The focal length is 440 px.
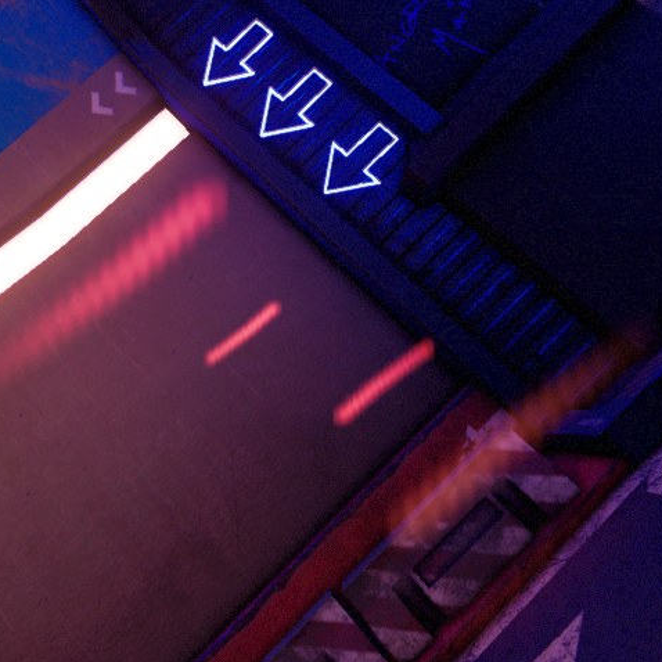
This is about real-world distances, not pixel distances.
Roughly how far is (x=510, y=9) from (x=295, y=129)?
388 centimetres

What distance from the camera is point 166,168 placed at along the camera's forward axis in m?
7.72

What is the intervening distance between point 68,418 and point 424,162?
21.2 ft

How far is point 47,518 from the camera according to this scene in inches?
241

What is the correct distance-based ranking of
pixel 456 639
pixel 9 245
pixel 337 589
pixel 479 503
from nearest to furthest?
pixel 456 639 < pixel 479 503 < pixel 337 589 < pixel 9 245

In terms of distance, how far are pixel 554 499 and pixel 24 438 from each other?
7219 millimetres

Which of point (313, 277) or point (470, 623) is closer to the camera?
point (470, 623)

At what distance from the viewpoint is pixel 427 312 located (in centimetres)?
626

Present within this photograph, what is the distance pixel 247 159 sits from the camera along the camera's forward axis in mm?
6887

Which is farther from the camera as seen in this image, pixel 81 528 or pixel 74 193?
pixel 74 193

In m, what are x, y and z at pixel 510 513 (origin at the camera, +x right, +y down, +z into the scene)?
(1.77, 1.83, 4.45)

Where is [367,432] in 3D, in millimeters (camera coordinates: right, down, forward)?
(530, 1554, 6644)

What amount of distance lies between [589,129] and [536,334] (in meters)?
2.92

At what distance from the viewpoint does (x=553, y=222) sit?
20.6ft

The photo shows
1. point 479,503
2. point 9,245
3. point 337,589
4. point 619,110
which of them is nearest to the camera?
point 479,503

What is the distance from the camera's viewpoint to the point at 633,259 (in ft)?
20.1

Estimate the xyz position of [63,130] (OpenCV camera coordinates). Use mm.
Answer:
(-4542, -3352, 7390)

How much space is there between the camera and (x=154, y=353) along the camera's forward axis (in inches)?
274

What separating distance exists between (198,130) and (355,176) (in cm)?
290

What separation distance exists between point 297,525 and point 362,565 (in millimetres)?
1865

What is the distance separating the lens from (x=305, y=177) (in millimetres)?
7021

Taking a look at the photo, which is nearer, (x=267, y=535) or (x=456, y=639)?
(x=456, y=639)

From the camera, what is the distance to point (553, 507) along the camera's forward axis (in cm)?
444
